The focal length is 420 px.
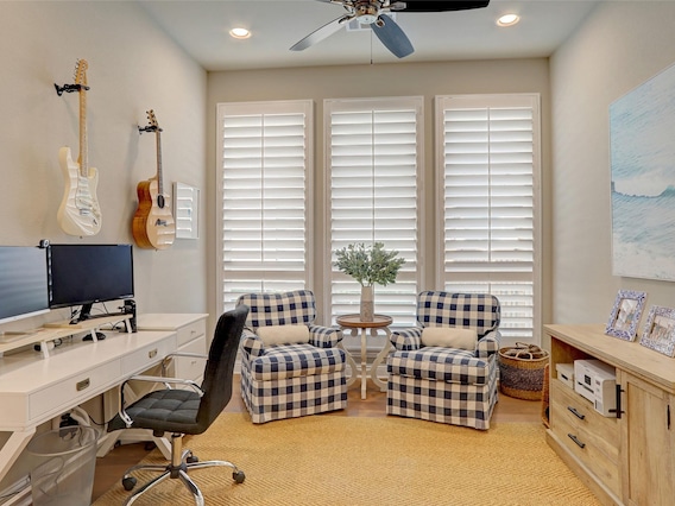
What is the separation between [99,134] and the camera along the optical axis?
276cm

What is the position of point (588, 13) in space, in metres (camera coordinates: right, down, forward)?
(1.96, -1.87, 3.27)

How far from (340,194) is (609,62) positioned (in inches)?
94.5

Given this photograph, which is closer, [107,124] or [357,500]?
[357,500]

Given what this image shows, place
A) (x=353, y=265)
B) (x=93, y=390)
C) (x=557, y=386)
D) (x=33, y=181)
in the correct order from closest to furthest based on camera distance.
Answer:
(x=93, y=390), (x=33, y=181), (x=557, y=386), (x=353, y=265)

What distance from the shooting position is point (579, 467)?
231cm

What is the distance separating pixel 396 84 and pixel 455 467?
3.43 meters

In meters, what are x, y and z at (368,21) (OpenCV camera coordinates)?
(0.18, -1.31, 2.39)

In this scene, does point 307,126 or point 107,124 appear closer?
point 107,124

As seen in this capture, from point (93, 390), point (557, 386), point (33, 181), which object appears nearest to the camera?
point (93, 390)

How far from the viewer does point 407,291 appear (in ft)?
13.7

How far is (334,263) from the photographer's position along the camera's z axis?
4.23m

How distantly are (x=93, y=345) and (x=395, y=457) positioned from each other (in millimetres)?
1851

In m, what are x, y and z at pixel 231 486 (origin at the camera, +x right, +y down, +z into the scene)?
(-0.57, 1.26, 2.28)

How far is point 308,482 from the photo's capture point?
232 centimetres

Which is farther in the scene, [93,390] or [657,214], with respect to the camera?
[657,214]

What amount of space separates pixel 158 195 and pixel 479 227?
2.86 m

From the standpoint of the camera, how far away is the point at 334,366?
328cm

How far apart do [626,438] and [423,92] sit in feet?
11.1

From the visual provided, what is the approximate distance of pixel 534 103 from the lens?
4060mm

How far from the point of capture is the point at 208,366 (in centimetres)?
207

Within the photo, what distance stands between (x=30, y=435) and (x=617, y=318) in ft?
9.39

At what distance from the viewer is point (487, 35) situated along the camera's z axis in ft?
12.0
